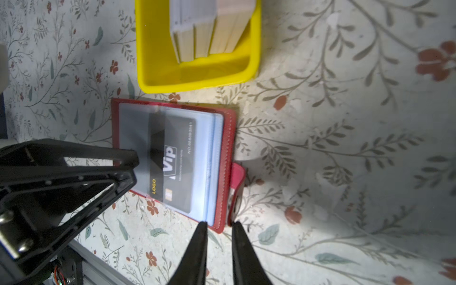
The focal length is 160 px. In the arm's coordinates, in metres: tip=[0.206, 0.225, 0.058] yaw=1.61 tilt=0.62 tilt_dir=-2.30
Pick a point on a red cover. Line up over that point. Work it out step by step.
Red cover: at (228, 114)
Where the gripper would land: (244, 199)
Gap right in the image ≈ -0.010 m
Gap up in the image ≈ 0.067 m
Image right, in the arm's axes = (cos(yaw), sin(yaw)) = (cos(1.61), sin(1.61)) = (-0.039, 0.999)
Image up, in the arm's axes = (-sin(yaw), cos(yaw)) = (-0.999, -0.039)
Move = gap right × image right + gap up × image up = -0.010 × (-0.039, 0.999) + 0.067 × (-0.999, -0.039) = (-0.067, -0.013) m
Goal = tip + move = (0.206, 0.225) + (-0.067, -0.013) = (0.139, 0.212) m
Length of the move = √((-0.067)² + (-0.013)²) = 0.068 m
Lined up before moving (within 0.02 m)? 0.068 ≥ 0.02, so no
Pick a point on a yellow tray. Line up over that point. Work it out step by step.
Yellow tray: at (163, 76)
Where the gripper would land: (244, 199)
Gap right in the image ≈ -0.064 m
Gap up in the image ≈ 0.099 m
Image right, in the arm's axes = (cos(yaw), sin(yaw)) = (cos(1.61), sin(1.61)) = (-0.039, 0.999)
Image up, in the arm's axes = (-sin(yaw), cos(yaw)) = (-0.999, -0.039)
Move = gap right × image right + gap up × image up = -0.064 × (-0.039, 0.999) + 0.099 × (-0.999, -0.039) = (-0.096, -0.068) m
Goal = tip + move = (0.206, 0.225) + (-0.096, -0.068) = (0.110, 0.157) m
Length of the move = √((-0.096)² + (-0.068)²) = 0.118 m
Lined up before moving (within 0.02 m)? 0.118 ≥ 0.02, so no
